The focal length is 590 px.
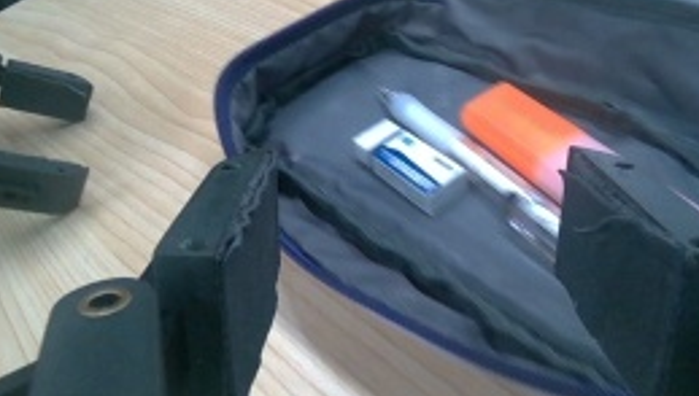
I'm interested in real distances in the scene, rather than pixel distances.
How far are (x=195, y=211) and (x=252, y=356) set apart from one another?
0.070ft

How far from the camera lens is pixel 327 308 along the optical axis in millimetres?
199

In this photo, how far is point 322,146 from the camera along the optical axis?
232 millimetres

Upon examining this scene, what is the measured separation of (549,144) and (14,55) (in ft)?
1.15

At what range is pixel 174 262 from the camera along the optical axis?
70mm

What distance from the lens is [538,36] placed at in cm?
23.5

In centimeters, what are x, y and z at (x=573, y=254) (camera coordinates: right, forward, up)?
(3.6, 9.5, -0.9)

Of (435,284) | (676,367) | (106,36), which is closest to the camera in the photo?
(676,367)

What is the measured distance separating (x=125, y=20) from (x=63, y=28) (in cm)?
4.8

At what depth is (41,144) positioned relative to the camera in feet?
1.00

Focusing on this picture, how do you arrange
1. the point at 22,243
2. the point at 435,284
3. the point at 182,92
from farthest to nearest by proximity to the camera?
the point at 182,92
the point at 22,243
the point at 435,284

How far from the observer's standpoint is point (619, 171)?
8.8cm

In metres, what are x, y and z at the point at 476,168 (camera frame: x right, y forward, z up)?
(0.045, 0.205, 0.011)

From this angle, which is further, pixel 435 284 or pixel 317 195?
pixel 317 195

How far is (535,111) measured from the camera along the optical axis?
204 millimetres

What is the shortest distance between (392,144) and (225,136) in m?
0.06

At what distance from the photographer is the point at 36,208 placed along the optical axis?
24.7cm

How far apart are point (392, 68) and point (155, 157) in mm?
118

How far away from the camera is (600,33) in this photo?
8.54 inches

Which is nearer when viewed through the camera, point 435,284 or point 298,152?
point 435,284

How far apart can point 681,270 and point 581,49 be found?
0.583ft

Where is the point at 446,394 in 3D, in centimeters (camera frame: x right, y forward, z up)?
(2.8, 17.0, -5.6)

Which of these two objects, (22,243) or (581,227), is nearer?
(581,227)
